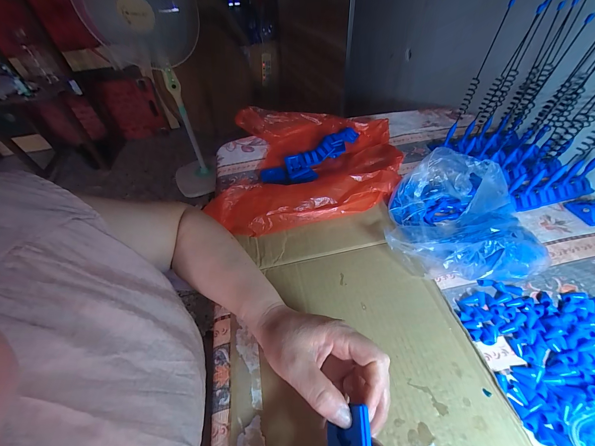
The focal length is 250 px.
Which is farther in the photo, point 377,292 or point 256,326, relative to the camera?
point 377,292

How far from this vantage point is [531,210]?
393 millimetres

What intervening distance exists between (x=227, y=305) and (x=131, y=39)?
138.7 centimetres

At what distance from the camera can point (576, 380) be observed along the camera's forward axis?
0.236 m

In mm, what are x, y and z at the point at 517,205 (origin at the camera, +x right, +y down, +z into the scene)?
(343, -28, 395)

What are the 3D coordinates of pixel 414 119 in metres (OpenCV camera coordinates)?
(0.280, -0.248, 0.607)

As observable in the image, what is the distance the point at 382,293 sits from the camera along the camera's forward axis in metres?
0.308

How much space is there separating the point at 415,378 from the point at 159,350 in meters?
0.238

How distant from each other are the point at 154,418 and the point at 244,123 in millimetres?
541

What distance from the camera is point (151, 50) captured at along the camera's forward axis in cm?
116.0

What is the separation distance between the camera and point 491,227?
0.326m

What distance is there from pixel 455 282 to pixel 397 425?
177 millimetres

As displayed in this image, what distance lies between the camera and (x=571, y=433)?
0.694ft

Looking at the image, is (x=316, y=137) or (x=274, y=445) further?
(x=316, y=137)

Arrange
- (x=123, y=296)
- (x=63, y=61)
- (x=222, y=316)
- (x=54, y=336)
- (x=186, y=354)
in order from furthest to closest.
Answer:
1. (x=63, y=61)
2. (x=222, y=316)
3. (x=186, y=354)
4. (x=123, y=296)
5. (x=54, y=336)

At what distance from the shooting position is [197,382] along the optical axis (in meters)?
0.239

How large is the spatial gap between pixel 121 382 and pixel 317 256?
0.237 metres

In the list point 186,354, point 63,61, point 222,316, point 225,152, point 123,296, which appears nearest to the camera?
point 123,296

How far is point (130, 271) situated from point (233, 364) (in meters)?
0.141

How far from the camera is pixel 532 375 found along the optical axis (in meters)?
0.241

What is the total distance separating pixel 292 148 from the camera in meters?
0.542

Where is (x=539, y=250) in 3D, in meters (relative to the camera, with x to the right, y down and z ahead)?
(0.297, 0.034, 0.311)

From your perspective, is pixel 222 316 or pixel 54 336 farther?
pixel 222 316
